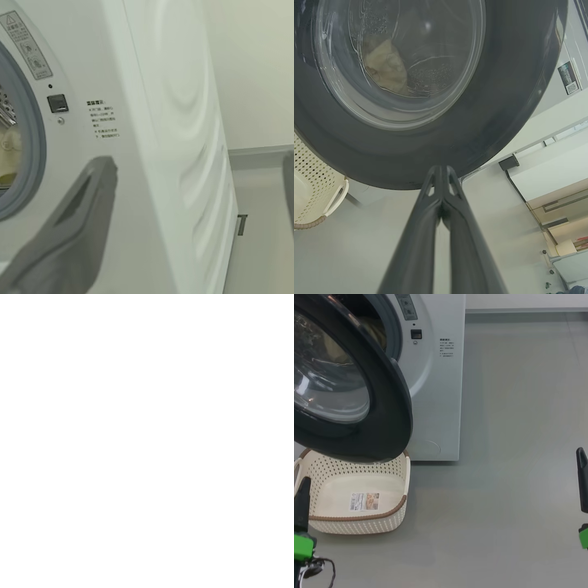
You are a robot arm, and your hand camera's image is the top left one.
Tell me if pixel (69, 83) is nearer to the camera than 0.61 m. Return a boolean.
true
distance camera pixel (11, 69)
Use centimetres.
approximately 49.8 cm
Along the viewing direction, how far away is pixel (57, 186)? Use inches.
approximately 22.4 in
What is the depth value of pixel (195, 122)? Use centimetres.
approximately 67.3 cm
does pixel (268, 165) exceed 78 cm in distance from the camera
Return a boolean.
true
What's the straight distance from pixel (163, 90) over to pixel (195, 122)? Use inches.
approximately 5.6 in
